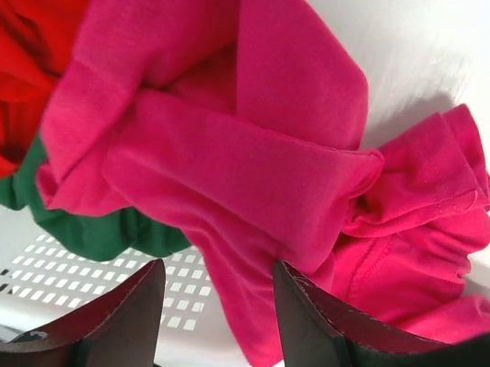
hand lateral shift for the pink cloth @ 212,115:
Left: 2 mm.
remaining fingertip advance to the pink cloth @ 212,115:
51 mm.
